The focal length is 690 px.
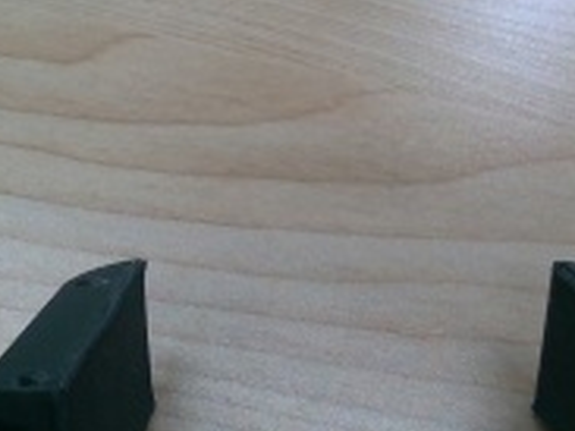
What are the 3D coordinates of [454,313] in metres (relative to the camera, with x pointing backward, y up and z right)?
(-0.137, -0.020, 0.034)

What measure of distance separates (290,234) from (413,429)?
0.048 metres

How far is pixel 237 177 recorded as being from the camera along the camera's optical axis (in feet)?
0.513

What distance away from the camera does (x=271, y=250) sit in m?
0.146

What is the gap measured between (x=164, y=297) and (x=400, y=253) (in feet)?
0.165

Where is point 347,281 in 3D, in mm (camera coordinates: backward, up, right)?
(-142, -14, 12)

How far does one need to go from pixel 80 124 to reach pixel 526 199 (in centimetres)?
10.5

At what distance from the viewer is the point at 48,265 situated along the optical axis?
0.146 meters

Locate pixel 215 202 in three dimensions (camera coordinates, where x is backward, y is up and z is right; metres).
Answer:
(-0.153, 0.003, -0.016)

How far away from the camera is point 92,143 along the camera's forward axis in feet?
0.537

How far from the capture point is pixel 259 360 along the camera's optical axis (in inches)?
5.24

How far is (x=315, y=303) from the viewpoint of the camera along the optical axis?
13.9 centimetres

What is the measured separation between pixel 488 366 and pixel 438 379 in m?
0.010

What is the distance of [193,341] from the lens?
0.136 meters

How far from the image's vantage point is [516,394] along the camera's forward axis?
12.7 centimetres

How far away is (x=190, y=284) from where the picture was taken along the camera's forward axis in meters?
0.143

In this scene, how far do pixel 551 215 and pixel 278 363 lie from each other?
67mm

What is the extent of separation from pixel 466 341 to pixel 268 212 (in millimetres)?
50
